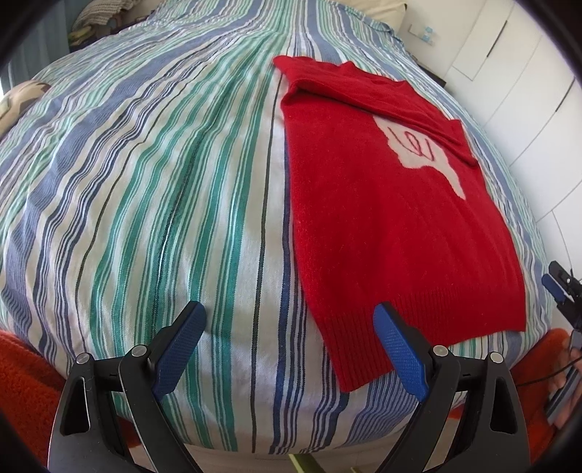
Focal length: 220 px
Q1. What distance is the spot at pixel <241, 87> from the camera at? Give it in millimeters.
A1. 225mm, roughly.

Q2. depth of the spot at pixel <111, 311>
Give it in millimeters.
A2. It's about 98mm away.

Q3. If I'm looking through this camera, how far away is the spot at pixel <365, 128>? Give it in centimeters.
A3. Its depth is about 21.7cm.

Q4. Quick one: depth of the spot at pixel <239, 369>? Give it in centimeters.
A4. I'd say 10.8cm.

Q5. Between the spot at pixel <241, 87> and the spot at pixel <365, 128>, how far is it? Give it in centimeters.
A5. I get 15.7cm.

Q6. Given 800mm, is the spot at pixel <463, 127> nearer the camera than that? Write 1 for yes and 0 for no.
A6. 1

